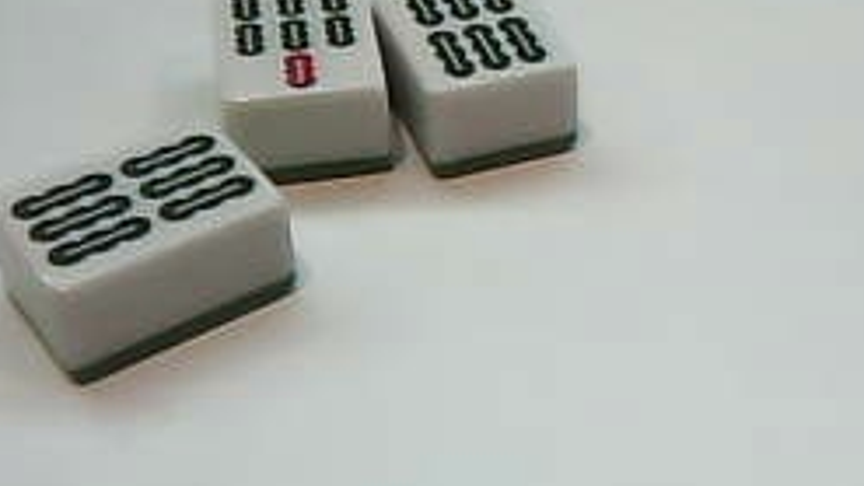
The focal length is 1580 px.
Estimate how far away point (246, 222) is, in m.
0.28
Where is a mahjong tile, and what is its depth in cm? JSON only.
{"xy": [138, 246], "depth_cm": 27.2}
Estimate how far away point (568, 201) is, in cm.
32.1
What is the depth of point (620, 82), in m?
0.35
